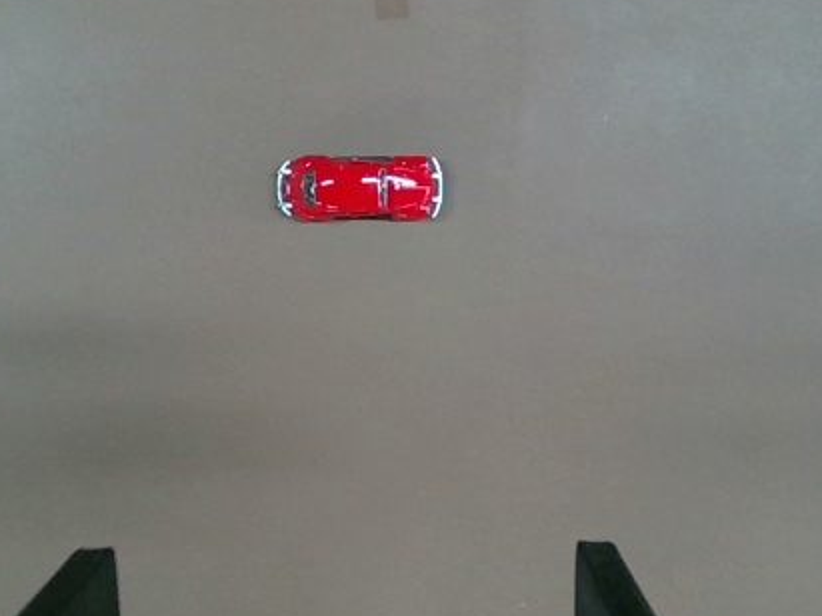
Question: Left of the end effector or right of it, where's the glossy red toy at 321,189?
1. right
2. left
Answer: 2

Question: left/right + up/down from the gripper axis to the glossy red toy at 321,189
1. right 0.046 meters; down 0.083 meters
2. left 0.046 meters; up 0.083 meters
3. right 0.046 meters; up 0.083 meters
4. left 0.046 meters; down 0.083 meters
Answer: 2

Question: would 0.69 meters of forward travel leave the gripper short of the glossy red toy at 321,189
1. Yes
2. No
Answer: 2

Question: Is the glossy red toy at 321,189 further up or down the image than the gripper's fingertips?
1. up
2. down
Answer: 1

